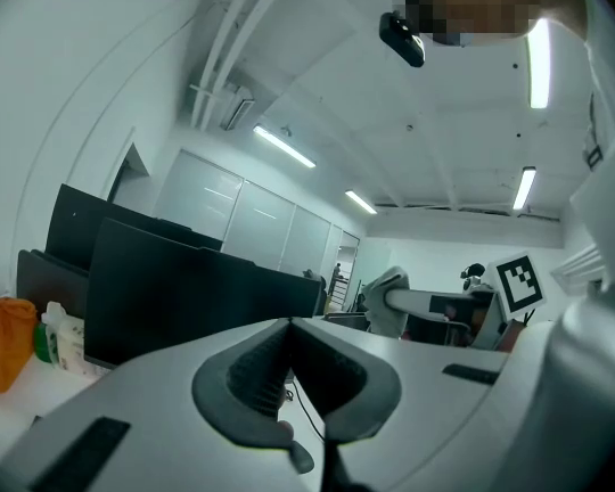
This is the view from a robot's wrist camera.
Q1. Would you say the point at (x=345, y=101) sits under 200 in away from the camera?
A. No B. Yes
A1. B.

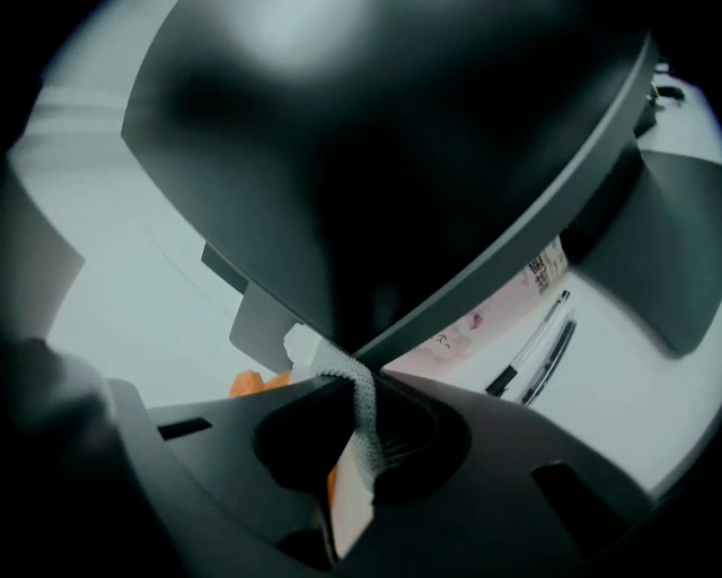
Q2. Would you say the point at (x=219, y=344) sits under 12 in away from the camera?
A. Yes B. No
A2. B.

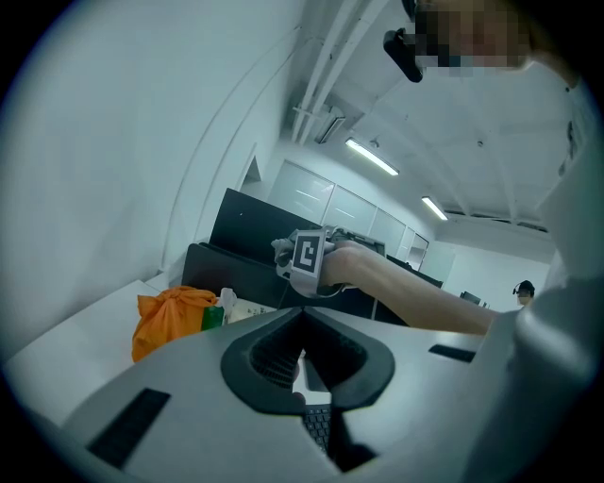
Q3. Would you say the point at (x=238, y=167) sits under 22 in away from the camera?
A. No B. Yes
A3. A.

